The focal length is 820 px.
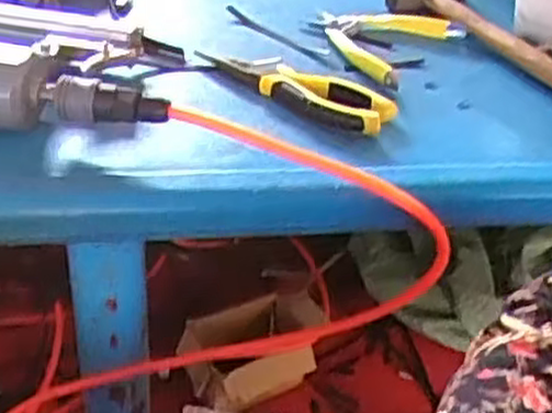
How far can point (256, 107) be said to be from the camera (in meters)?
0.61

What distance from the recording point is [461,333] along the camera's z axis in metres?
1.11

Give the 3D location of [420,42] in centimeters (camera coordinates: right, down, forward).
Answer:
(12.9, -14.6, 72.5)

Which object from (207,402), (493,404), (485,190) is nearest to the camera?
(493,404)

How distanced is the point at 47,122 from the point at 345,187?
20.6cm

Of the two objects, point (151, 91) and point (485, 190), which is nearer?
point (485, 190)

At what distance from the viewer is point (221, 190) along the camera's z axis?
0.54m

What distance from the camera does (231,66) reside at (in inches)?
25.92

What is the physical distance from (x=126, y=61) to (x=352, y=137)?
0.18m

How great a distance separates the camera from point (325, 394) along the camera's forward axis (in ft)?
3.45

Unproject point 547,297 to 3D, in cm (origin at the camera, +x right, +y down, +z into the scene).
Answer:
(11.3, 3.8, 34.7)

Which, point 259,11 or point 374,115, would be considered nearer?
point 374,115

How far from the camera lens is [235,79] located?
653mm

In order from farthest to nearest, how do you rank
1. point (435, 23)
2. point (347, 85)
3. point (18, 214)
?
1. point (435, 23)
2. point (347, 85)
3. point (18, 214)

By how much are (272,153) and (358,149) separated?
0.222 feet

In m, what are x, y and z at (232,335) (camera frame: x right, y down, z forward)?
(-0.055, 0.162, 1.053)

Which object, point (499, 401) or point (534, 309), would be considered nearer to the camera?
point (499, 401)

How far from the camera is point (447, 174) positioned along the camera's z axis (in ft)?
1.87

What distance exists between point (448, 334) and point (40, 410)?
0.58 meters

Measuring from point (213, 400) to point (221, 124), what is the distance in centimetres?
54.6

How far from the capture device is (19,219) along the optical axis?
1.672 ft

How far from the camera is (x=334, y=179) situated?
1.764 ft

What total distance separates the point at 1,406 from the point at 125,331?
1.516 ft
